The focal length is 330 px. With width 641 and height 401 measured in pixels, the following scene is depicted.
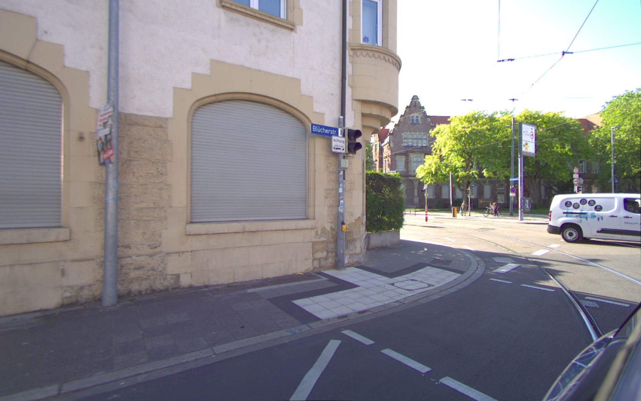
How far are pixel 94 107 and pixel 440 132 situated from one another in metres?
40.9

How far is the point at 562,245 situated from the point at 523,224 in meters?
10.9

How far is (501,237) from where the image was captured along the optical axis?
14.1 metres

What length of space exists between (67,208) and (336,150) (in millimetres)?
4841

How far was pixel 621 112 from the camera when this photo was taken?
45129 mm

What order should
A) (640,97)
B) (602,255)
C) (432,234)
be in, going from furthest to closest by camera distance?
(640,97) > (432,234) > (602,255)

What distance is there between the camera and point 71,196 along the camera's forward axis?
4.92 meters

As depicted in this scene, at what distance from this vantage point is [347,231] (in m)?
7.70

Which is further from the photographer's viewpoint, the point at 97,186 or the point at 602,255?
the point at 602,255

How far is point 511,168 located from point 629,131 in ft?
48.9

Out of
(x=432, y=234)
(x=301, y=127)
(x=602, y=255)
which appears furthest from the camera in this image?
(x=432, y=234)

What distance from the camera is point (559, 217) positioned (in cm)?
1286

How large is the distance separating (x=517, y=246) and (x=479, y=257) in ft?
9.72

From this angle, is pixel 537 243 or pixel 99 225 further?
pixel 537 243

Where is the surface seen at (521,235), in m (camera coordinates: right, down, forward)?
(9.09, 1.65, 14.67)

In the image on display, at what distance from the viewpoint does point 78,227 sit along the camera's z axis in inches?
195

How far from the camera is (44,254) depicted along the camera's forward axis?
471cm

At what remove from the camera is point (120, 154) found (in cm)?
525

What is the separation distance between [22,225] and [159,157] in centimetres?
204

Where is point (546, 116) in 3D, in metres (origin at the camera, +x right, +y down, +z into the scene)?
(28.91, -9.68, 41.62)

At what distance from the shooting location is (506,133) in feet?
135

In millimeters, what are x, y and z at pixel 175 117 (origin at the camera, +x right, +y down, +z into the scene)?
(-2417, -1319, 5706)

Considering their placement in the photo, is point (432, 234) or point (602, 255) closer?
point (602, 255)
